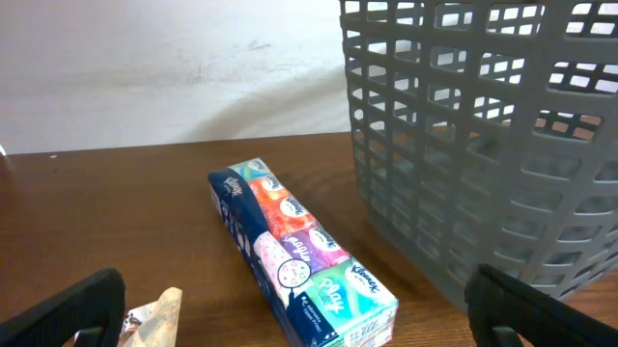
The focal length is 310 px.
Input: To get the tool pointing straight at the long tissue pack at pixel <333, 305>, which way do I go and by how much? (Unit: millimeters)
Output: Right 17 millimeters; down 107 millimeters
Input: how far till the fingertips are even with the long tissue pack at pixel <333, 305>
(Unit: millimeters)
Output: About 86 millimeters
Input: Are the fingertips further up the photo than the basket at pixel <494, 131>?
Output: No
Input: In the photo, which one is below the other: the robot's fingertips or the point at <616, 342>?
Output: The point at <616, 342>
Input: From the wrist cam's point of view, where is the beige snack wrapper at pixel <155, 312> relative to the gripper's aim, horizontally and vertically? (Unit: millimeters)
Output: Left 95 millimeters; down 89 millimeters
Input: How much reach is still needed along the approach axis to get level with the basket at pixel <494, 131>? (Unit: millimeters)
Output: About 96 millimeters
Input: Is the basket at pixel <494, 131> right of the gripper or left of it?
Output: Right
